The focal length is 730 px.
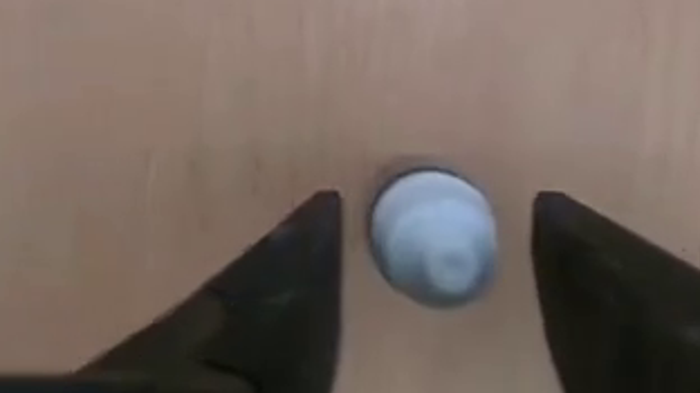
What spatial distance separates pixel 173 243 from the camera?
0.131 m

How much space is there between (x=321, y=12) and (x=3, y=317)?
8.0 centimetres

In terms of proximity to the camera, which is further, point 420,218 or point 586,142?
point 586,142

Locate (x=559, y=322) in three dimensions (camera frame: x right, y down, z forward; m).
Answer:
(0.027, 0.016, 0.095)

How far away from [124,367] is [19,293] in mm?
84

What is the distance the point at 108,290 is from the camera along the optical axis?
0.132m

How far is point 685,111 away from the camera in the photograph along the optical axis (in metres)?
0.129

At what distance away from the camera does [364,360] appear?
0.436 ft

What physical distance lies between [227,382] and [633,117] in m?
0.098

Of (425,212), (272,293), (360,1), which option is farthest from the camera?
(360,1)

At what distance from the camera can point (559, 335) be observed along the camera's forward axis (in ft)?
0.315

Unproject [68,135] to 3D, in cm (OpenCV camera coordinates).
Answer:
(-5.0, -1.1, 13.0)

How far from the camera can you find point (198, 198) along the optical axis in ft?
0.428

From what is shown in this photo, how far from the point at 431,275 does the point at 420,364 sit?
45 millimetres

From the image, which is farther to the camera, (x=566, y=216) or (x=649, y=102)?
(x=649, y=102)

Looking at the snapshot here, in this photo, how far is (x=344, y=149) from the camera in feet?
0.425

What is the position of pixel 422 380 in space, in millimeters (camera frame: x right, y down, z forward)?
(13, 32, 133)

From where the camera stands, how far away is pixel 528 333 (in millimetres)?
132

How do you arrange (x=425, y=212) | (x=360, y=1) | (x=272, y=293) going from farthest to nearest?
(x=360, y=1)
(x=425, y=212)
(x=272, y=293)

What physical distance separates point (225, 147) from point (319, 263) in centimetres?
4.7

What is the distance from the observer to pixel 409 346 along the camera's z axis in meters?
0.132

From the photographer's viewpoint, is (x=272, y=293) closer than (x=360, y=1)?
Yes

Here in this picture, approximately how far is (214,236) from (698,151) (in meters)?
0.089
